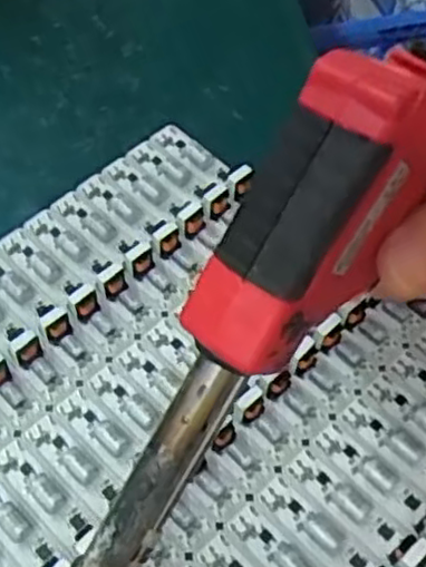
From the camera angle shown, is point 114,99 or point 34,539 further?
point 114,99

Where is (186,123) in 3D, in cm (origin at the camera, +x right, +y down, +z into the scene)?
(-1.3, -7.7, 37.3)

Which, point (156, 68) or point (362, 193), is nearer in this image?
point (362, 193)

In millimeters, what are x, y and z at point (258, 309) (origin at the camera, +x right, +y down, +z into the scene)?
(11, 6, 194)

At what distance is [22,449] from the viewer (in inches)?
10.92

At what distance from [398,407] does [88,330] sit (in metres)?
0.123

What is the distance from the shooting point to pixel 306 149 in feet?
0.625

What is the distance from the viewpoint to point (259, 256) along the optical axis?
0.195 m

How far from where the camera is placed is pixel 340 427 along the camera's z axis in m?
0.292

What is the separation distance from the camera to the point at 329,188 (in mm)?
187

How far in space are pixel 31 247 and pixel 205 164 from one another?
88 mm

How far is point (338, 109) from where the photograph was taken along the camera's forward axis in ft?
0.614

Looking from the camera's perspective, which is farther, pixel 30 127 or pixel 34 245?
pixel 30 127

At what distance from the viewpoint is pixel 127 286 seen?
0.313 metres

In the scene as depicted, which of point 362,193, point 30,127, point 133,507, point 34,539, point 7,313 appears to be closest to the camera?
point 362,193

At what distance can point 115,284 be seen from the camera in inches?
12.21

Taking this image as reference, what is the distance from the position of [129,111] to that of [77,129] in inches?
1.07

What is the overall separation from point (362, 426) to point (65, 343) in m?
0.117

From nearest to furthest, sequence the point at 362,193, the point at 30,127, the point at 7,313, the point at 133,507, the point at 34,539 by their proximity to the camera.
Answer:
the point at 362,193 < the point at 133,507 < the point at 34,539 < the point at 7,313 < the point at 30,127

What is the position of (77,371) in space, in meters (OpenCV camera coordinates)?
(-0.052, 0.034, 0.295)

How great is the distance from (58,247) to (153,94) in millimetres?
101

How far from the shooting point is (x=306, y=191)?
0.190 metres

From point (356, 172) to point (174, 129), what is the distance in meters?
0.191
